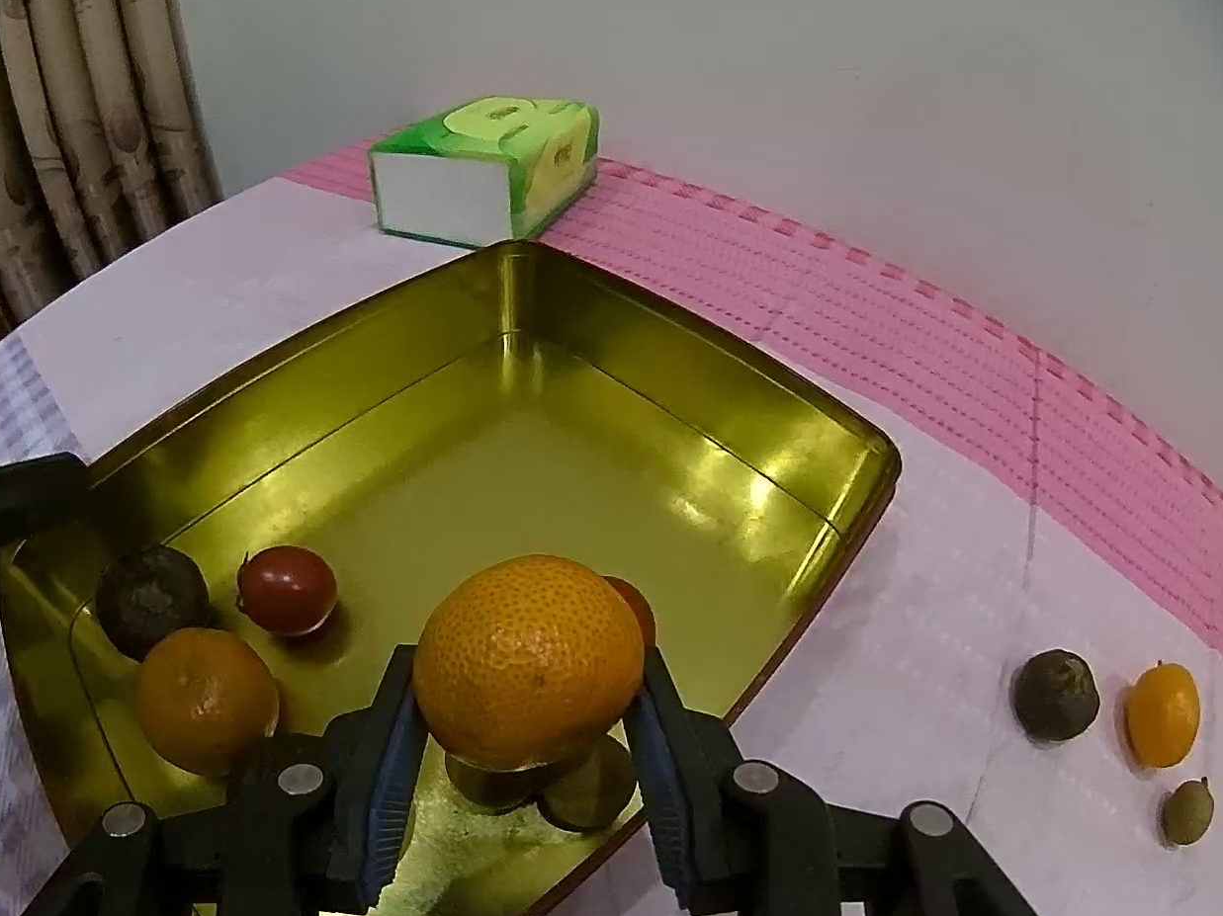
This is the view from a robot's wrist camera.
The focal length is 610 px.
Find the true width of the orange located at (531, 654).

Around 1.6 in

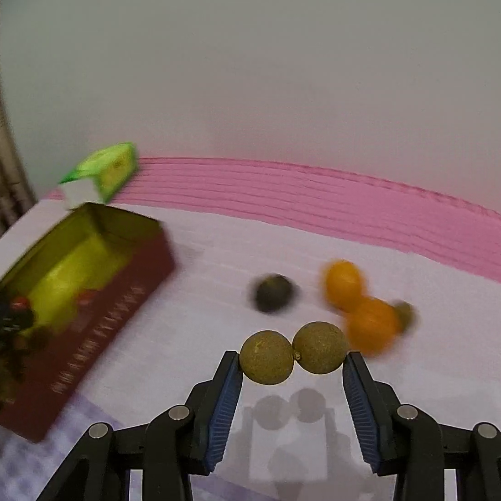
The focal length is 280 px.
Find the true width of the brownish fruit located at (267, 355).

Around 0.8 in

